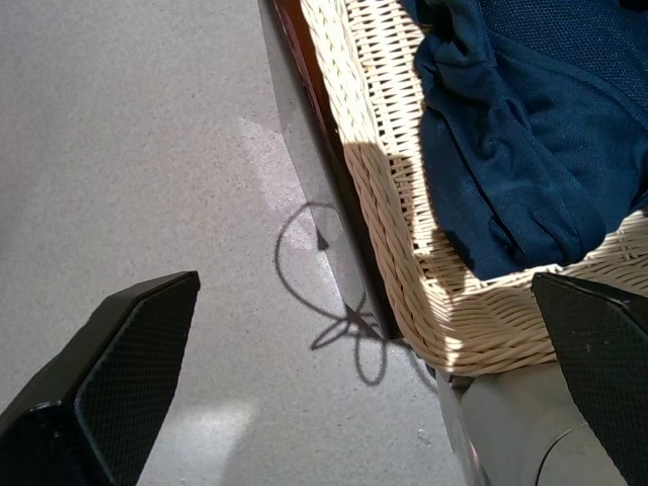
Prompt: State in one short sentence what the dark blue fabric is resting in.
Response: The dark blue fabric is resting in a light-coloured woven basket.

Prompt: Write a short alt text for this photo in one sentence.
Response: A gripper's view of a wicker basket holding dark blue fabric, beside a speckled grey surface with a looping shadow on it.

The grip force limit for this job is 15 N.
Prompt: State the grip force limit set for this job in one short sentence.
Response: The grip force limit for this job is 15 N.

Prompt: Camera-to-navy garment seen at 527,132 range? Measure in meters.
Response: 0.238

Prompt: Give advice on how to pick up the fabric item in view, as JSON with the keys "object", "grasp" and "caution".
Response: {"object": "dark blue fabric", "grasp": "pinch a raised fold and lift straight up", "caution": "avoid catching the woven rim of the basket"}

